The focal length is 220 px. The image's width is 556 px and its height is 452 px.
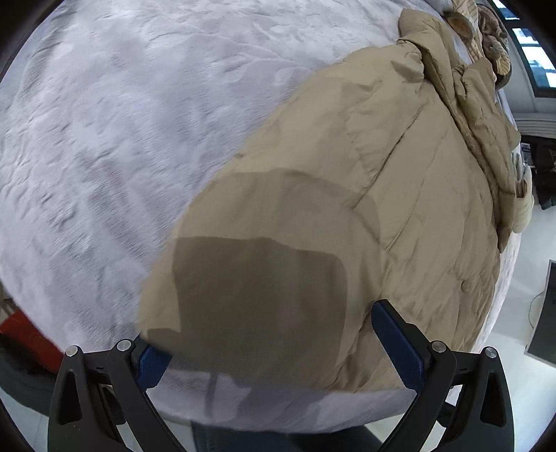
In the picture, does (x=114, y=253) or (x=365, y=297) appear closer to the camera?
(x=114, y=253)

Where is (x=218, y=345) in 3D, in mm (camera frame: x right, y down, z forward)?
(-27, 54, 85)

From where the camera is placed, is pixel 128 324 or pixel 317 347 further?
pixel 317 347

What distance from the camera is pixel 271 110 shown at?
0.377 ft

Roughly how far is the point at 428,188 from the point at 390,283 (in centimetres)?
8.4

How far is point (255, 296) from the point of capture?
0.304 feet

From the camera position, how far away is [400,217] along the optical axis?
0.414 feet

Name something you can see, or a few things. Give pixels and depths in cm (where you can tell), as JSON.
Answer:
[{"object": "bed", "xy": [86, 138]}, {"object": "beige padded coat", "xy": [365, 195], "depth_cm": 11.8}]

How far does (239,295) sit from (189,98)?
107 millimetres

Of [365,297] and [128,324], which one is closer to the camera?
[128,324]

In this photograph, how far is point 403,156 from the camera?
0.131 meters

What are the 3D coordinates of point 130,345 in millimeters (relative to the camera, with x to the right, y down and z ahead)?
(-63, 49, 64)

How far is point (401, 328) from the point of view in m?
0.080

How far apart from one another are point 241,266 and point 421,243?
13.0cm

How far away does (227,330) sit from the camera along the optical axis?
87 millimetres

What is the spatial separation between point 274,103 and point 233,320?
0.399 ft

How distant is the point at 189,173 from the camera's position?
3.86 inches

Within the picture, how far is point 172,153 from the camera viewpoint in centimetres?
9.4
